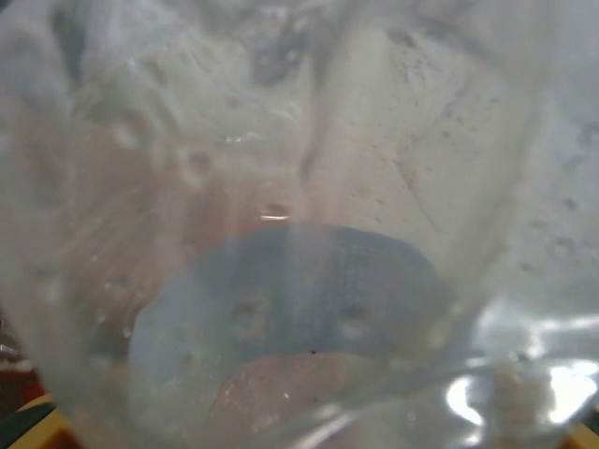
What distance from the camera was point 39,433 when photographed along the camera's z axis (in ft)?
0.18
